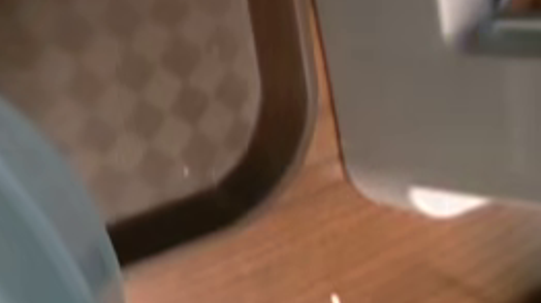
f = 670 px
Q: What's the depth to the spot at pixel (475, 188) in millimetres? Leave out the unit.
A: 231
Q: Need depth of the spot at pixel (67, 44) from the camera. (Unit: millimetres) Leave out the unit.
A: 208
Q: Who's farther from the camera here, the spot at pixel (244, 66) or the spot at pixel (420, 221)?
A: spot at pixel (420, 221)
Q: Which object lies further away from the lens, the spot at pixel (319, 205) or the spot at pixel (114, 157)?
A: spot at pixel (319, 205)
